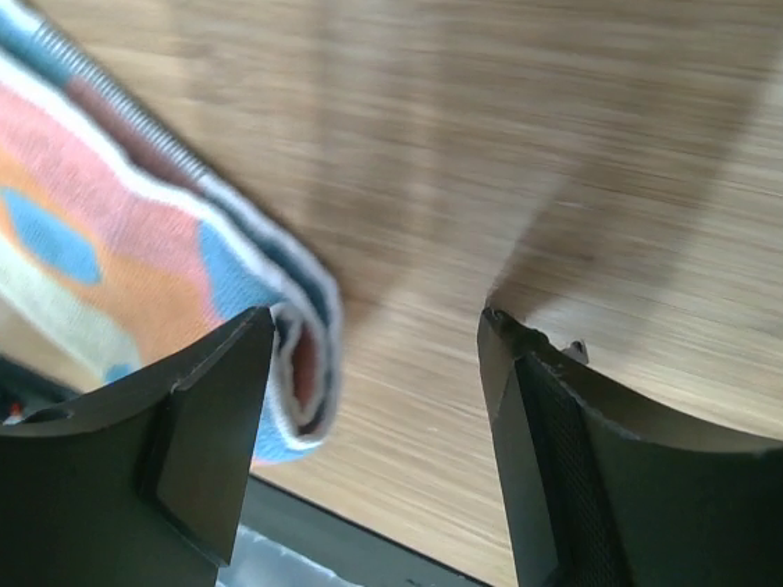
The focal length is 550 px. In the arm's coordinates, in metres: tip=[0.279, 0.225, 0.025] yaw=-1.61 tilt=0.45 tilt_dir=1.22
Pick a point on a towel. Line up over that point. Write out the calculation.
Towel: pixel (77, 205)
Going straight down, the gripper lands at: (393, 284)
Gap right in the image ≈ -0.110 m
Gap up in the image ≈ 0.004 m
Image right, in the arm's axes = (cos(yaw), sin(yaw)) = (cos(-1.61), sin(-1.61)) = (-0.039, -0.999)
Image up, in the arm's axes = (-sin(yaw), cos(yaw)) = (0.999, -0.039)
Move = gap right × image right + gap up × image up = -0.110 × (-0.039, -0.999) + 0.004 × (0.999, -0.039) = (0.008, 0.110) m
Goal = tip + move = (0.279, 0.225) + (0.008, 0.110) = (0.287, 0.335) m
Length of the move = √(0.008² + 0.110²) = 0.110 m
Lined up before moving (within 0.02 m)? 0.110 ≥ 0.02, so no
